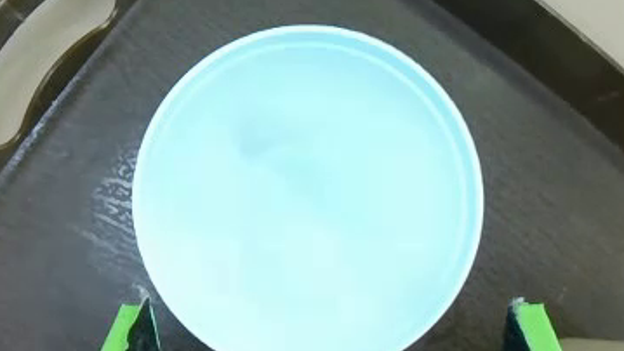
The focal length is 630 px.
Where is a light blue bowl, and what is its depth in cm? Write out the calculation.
Location: (306, 190)
Opposite edges: (132, 201), (482, 201)
Apparent size = 482 − 132 = 350 px
Real size ≈ 11.1 cm
Distance from the camera = focal length × real size / apparent size = 630 × 11.1 / 350 = 20.0 cm
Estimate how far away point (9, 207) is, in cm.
23.4
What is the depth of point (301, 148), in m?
0.20
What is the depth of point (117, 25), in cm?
25.3
